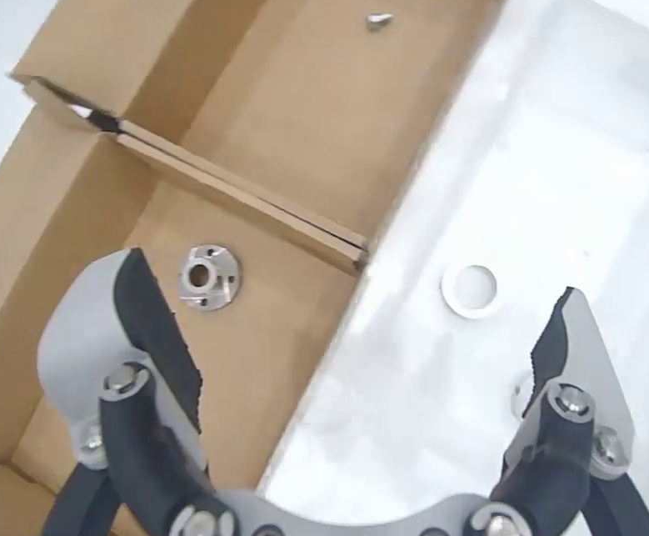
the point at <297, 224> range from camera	27.6 centimeters
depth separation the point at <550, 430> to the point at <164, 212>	29.2 centimeters
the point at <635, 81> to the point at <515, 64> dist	9.8 centimeters
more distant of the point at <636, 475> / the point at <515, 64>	The point at <515, 64>
